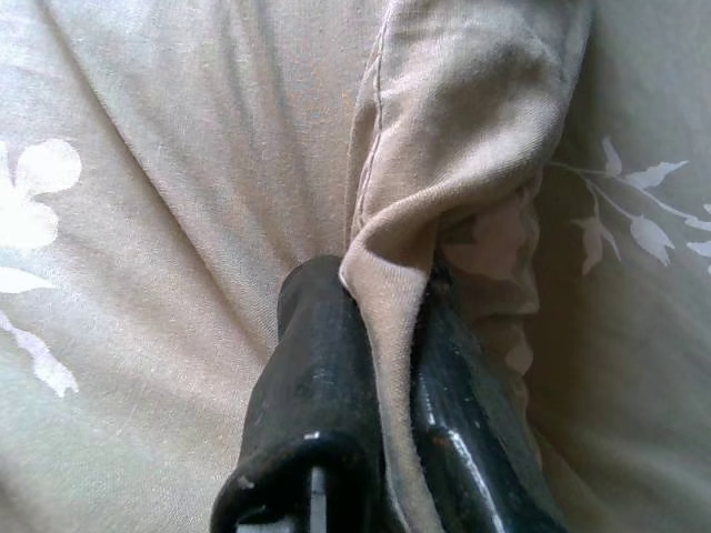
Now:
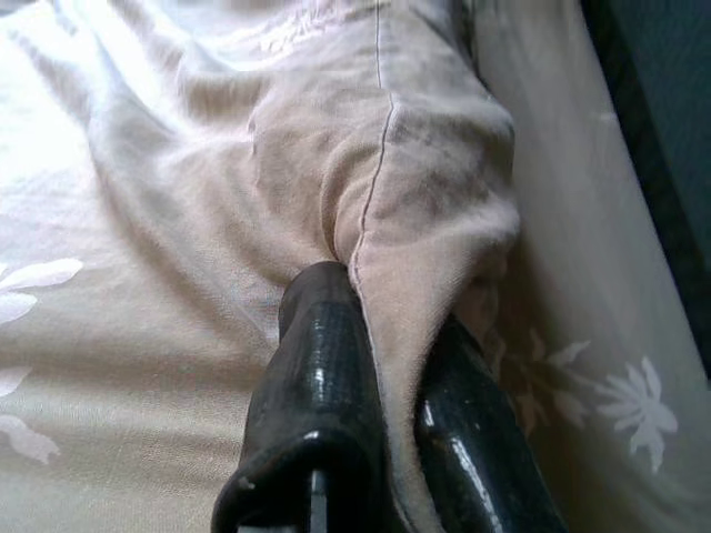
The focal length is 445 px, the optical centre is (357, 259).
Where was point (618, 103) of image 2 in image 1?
out of view
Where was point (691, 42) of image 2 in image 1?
out of view
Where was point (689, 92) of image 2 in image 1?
out of view
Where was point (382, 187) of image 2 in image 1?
moved
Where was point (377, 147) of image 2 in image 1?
moved
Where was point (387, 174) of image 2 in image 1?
moved
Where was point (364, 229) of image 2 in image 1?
moved
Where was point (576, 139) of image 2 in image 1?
out of view
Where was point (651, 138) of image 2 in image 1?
out of view
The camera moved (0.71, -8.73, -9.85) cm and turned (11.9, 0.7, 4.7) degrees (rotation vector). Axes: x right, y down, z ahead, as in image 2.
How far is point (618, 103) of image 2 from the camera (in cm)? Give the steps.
In image 1: out of view, so can't triangulate
Depth ≈ 39.7 cm
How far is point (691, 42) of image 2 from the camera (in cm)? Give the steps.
In image 1: out of view, so can't triangulate
Depth ≈ 30.0 cm
